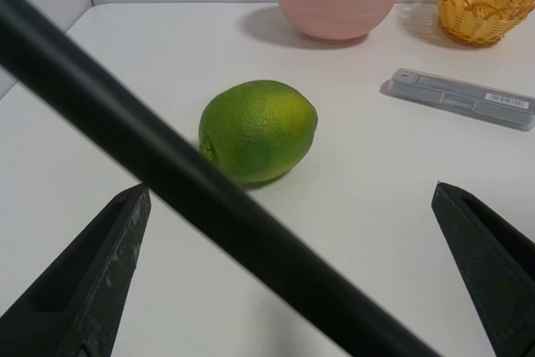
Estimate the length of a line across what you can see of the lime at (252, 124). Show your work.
Real size ≈ 6.7 cm
Opposite edges: (217, 95), (297, 162)
Apparent size = √((297 - 217)² + (162 - 95)²) = 104 px
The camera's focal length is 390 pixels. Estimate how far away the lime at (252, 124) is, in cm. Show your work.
Distance = focal length × real size / apparent size = 390 × 6.7 / 104 = 25.1 cm
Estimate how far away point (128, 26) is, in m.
0.51
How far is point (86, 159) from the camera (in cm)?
29.8
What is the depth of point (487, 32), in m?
0.43
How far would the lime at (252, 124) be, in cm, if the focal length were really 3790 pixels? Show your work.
Distance = focal length × real size / apparent size = 3790 × 6.7 / 104 = 244.2 cm
